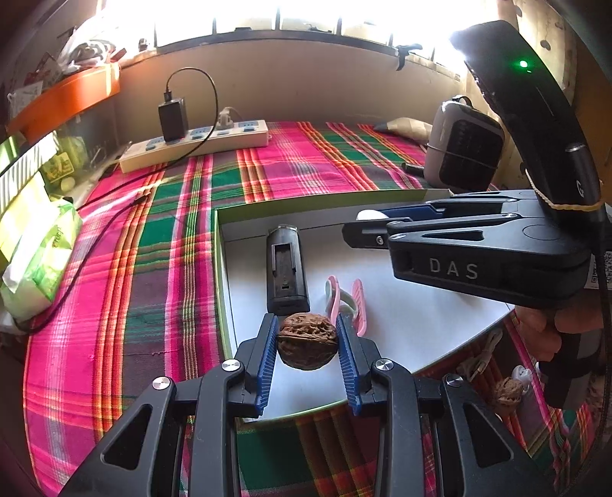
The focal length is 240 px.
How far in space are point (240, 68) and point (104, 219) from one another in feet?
1.34

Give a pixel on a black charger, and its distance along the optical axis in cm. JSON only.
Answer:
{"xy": [172, 120], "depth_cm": 27.0}

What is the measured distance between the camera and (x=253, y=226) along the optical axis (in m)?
0.18

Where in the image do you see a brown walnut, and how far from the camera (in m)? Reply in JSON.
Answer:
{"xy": [307, 346], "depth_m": 0.101}

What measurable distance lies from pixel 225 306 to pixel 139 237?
0.459ft

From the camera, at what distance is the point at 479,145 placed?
0.22 meters

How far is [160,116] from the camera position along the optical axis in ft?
0.84

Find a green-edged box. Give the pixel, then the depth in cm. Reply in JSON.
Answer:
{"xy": [402, 329], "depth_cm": 14.8}

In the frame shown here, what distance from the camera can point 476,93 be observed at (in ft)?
1.13

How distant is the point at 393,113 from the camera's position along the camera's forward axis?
0.50 metres

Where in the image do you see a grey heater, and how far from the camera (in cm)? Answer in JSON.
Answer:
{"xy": [463, 149], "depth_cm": 23.0}

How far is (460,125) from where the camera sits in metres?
0.21

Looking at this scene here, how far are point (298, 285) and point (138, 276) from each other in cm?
13.6

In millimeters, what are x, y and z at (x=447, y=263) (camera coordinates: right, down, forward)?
(49, 1, 71)

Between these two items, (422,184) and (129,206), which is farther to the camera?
(422,184)

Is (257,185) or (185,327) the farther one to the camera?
(257,185)

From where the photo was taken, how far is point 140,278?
159mm

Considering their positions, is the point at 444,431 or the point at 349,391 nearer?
the point at 444,431

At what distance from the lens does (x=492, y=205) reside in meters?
0.10

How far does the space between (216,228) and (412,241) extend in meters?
0.12

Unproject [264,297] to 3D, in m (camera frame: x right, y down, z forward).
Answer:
(-0.028, 0.025, 0.157)
